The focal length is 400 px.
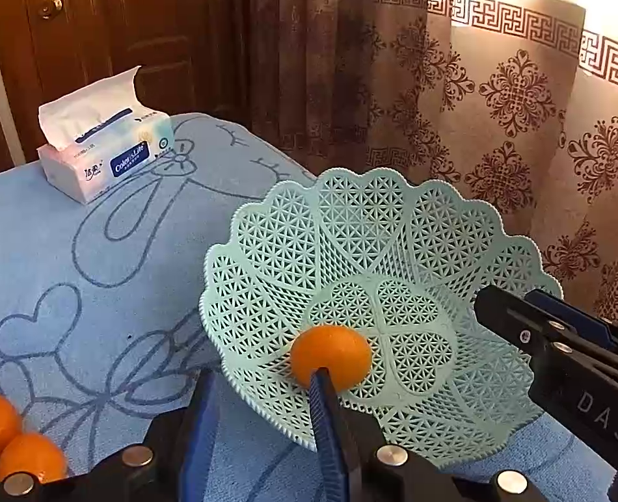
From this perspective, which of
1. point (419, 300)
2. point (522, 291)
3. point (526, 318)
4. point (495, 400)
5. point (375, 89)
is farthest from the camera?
point (375, 89)

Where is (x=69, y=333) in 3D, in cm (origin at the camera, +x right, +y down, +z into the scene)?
(-16.0, 5.4, 23.0)

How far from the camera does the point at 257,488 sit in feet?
0.567

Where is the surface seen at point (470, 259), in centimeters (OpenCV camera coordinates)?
(11.8, 0.5, 27.6)

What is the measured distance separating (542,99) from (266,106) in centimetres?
70.0

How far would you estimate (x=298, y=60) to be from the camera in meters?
0.837

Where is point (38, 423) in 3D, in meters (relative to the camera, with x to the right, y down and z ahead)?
(-0.158, 0.101, 0.179)

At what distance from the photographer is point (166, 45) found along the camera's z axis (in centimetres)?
104.5

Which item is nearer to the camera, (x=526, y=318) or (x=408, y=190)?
(x=526, y=318)

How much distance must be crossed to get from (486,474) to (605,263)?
1.495ft

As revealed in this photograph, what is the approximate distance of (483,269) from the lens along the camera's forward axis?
0.880 feet

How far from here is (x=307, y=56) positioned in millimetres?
816

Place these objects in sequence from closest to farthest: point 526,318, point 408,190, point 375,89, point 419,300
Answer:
point 526,318 → point 419,300 → point 408,190 → point 375,89

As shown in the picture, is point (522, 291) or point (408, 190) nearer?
point (522, 291)

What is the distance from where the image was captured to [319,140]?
0.924 m

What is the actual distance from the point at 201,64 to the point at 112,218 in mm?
987

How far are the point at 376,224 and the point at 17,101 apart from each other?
1222mm

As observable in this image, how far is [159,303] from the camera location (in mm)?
258

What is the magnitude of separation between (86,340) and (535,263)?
0.301 metres

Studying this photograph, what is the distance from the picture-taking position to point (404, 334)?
25.0cm

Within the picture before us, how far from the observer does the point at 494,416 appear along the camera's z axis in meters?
0.181

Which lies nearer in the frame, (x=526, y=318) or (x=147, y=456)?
(x=147, y=456)

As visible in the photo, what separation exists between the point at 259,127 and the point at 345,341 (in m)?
0.971
